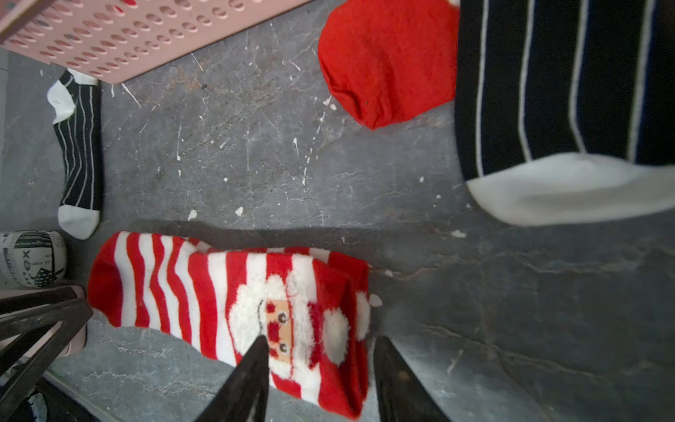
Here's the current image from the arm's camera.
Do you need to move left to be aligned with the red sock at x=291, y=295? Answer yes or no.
Yes.
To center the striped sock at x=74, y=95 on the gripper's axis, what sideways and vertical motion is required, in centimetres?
left by 29.9; up by 7.8
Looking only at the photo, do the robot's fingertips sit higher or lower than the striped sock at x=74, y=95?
Lower.
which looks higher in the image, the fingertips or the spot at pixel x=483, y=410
The fingertips.
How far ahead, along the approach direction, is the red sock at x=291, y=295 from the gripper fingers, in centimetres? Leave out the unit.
2.2
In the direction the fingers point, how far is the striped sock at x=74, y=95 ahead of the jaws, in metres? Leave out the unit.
0.242
